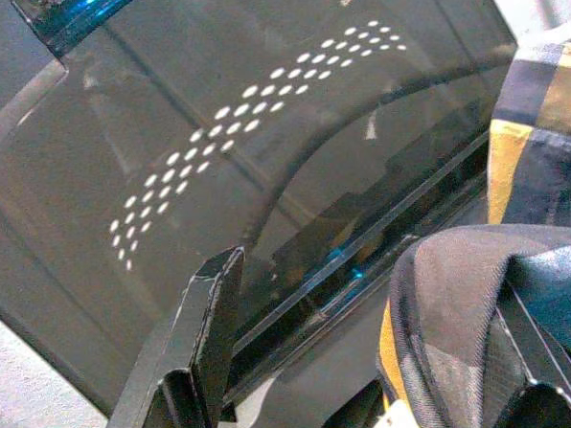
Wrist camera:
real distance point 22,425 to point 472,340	503 mm
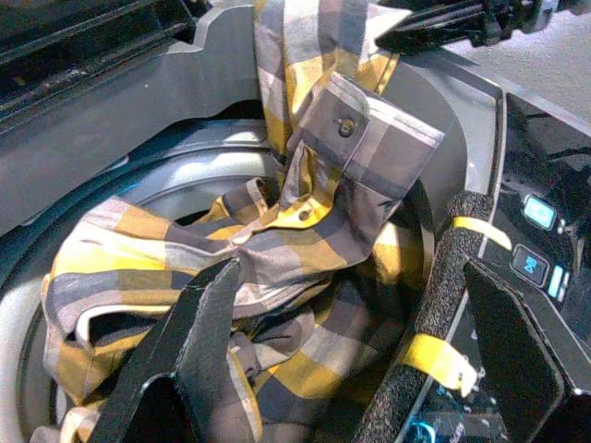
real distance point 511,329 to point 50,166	305 mm
